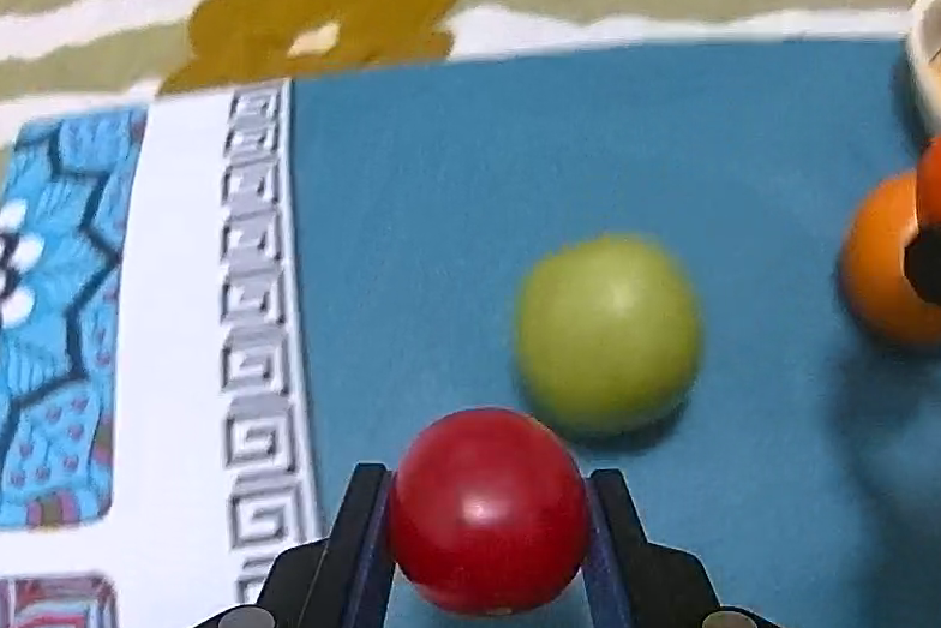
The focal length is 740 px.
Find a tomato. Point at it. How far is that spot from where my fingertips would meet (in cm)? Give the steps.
Where the fingertips would meet: pixel (487, 494), depth ≈ 13.1 cm
Tomato: pixel (490, 509), depth ≈ 10.0 cm
Forward = object depth - fingertip depth = 10.0 - 13.1 = -3.1 cm
Right of the fingertips ≈ 0.0 cm
Down from the fingertips ≈ -0.6 cm
Distance = √(forward² + right² + down²) = √((-3.1)² + 0.0² + (-0.6)²) = 3.2 cm
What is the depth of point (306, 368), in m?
0.222
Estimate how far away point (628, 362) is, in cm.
17.9
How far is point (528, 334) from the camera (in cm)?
18.9
